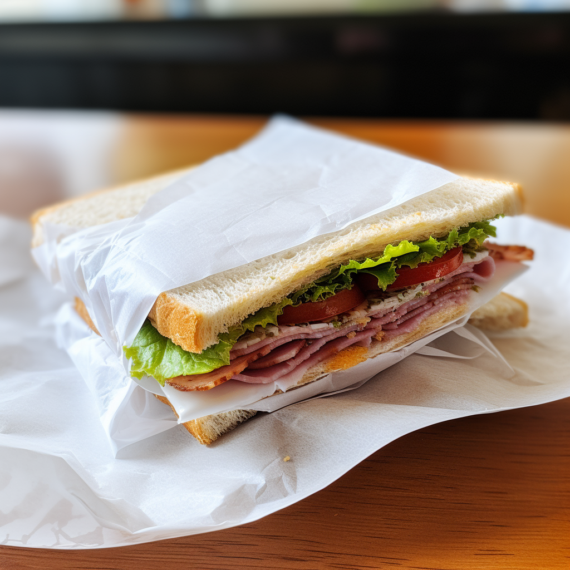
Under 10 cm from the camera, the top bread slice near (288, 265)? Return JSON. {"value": false}
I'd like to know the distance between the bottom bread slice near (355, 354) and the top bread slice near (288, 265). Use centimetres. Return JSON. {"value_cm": 3.4}
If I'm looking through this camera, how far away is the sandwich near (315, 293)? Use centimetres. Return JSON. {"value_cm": 25.3}
